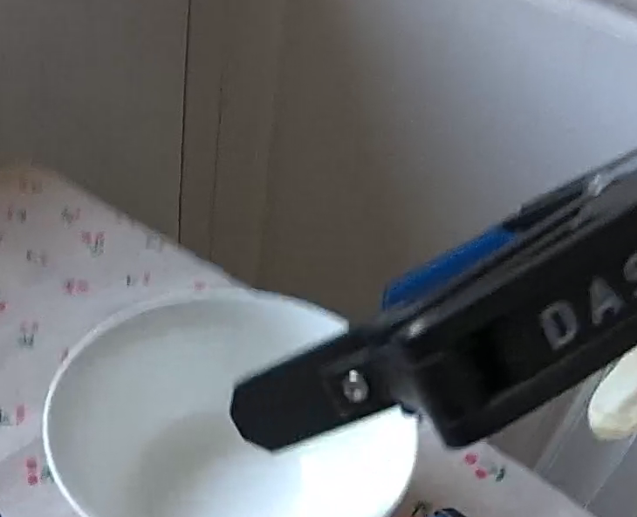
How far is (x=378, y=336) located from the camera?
0.125 m

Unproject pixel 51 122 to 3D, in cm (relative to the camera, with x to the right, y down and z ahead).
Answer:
(-27.5, -15.2, 63.8)

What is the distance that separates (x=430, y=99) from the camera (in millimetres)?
621

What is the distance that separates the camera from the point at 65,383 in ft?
0.607

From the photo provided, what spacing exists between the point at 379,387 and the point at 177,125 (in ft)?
2.417

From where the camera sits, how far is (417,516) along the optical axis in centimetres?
22.2

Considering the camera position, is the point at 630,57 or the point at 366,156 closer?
the point at 630,57

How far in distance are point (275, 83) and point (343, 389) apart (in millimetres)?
631

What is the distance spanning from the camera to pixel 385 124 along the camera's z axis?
0.661 meters

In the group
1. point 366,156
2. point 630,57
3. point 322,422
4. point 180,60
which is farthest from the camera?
point 180,60

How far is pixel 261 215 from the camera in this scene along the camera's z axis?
32.11 inches

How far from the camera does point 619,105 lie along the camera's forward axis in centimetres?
51.3

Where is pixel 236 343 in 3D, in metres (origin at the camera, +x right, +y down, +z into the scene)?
(-0.029, 0.030, 0.229)

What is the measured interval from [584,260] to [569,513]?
0.184m

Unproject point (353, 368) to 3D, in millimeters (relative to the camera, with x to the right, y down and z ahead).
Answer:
(7, 22, 130)

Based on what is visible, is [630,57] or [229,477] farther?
[630,57]

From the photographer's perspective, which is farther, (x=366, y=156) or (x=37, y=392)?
(x=366, y=156)

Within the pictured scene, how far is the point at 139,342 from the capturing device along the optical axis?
214 mm

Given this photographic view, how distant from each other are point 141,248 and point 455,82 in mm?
381

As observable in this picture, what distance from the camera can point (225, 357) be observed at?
0.230 m

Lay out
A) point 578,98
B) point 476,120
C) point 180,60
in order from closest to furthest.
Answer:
point 578,98 < point 476,120 < point 180,60

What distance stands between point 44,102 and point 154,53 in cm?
15.8

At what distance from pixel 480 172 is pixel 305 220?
0.779ft
